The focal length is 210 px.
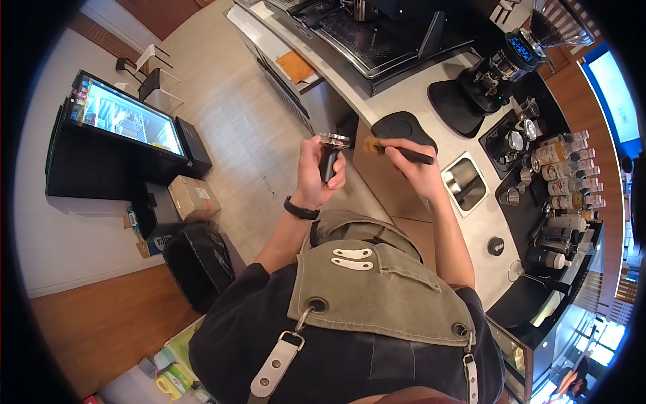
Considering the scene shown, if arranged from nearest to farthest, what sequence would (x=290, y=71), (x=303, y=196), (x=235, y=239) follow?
(x=303, y=196) → (x=290, y=71) → (x=235, y=239)

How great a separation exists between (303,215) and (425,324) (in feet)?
0.896

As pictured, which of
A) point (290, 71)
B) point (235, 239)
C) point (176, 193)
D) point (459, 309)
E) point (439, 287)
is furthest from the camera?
point (235, 239)

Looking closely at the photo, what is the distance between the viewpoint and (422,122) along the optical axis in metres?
0.582

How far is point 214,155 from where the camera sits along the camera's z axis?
5.054ft

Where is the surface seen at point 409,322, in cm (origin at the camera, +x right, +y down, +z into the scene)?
(9.0, 13.8, 19.8)

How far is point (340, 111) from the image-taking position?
45.71 inches

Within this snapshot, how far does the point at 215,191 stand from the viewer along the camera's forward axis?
5.069ft

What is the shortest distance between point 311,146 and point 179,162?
4.761ft

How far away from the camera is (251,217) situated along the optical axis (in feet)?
4.974

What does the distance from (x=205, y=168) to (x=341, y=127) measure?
1185mm

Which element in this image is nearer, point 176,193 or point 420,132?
point 420,132

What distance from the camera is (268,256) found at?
38.2 centimetres

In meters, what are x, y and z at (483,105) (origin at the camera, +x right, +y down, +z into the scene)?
(0.547, -0.352, 0.529)

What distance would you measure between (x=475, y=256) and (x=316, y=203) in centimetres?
57.1

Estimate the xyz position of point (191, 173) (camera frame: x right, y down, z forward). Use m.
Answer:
(-1.106, -0.241, 1.348)

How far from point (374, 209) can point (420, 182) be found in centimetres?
112.7

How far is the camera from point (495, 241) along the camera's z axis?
0.531 metres

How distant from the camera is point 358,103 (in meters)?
0.600

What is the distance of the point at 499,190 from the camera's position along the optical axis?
560mm

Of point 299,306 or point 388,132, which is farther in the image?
point 388,132

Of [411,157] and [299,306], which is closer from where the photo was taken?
[299,306]

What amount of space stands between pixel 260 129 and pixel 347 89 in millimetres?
1139
